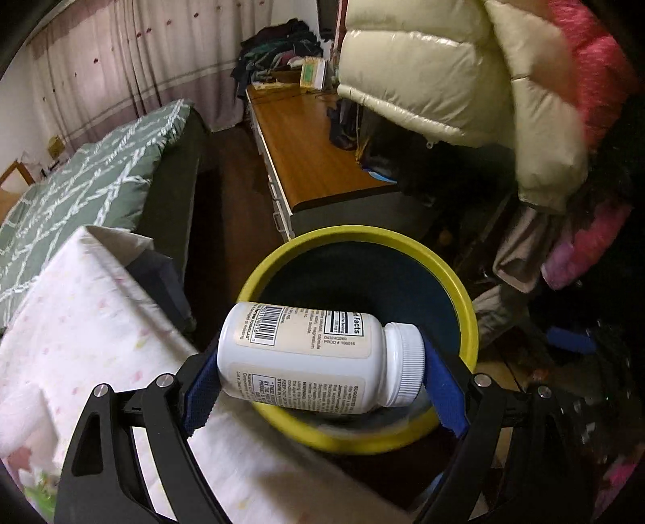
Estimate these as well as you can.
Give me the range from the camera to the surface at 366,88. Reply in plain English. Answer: It's roughly 292 millimeters from the lens.
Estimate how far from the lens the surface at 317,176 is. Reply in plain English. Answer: 574 millimeters, roughly.
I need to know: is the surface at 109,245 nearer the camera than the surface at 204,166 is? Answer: Yes.
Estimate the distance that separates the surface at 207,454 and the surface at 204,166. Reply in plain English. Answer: 2160 millimeters or so.
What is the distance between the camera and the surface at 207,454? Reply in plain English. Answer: The camera is 106 millimeters from the surface at 207,454.
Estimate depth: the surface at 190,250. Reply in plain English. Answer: 1244 millimeters or so.
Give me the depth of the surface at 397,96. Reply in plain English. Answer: That's 246 millimeters.
